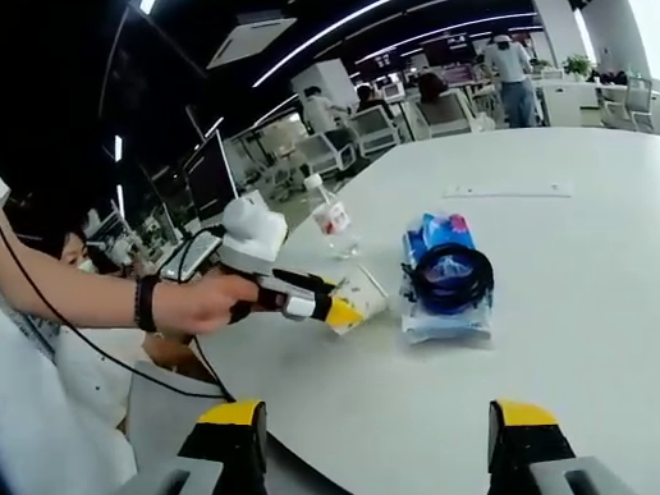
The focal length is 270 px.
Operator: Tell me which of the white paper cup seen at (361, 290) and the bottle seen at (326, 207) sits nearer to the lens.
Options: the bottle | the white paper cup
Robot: the white paper cup
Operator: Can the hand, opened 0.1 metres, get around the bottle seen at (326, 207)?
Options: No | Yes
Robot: Yes
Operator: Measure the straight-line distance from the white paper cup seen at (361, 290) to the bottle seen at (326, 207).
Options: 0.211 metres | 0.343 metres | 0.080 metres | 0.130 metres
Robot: 0.211 metres
